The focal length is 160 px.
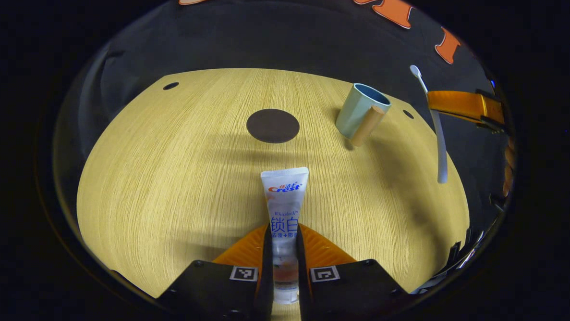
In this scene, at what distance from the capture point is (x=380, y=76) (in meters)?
0.380

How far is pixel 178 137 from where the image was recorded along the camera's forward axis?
8.03 inches

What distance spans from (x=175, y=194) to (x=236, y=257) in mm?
138

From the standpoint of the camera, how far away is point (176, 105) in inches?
9.96

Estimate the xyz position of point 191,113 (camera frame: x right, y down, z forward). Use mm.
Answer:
(-181, -102, 240)

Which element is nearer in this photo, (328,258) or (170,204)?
(328,258)

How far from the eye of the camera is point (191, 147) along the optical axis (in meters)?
0.197

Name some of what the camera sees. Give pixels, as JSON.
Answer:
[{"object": "cup", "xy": [358, 111]}, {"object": "toothbrush", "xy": [436, 127]}]

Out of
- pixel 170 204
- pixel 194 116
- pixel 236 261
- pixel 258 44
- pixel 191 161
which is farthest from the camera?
pixel 258 44

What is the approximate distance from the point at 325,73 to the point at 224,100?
344mm

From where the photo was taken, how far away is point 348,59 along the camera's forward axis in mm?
344

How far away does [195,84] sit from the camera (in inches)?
12.22

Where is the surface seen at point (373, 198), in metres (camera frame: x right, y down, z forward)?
(0.131, 0.063, 0.190)

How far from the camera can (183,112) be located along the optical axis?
24.1 cm

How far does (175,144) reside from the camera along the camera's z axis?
0.196m

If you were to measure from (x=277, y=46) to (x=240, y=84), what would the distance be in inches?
7.22

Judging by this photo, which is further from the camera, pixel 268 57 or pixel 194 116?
pixel 268 57

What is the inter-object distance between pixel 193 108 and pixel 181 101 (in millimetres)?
62
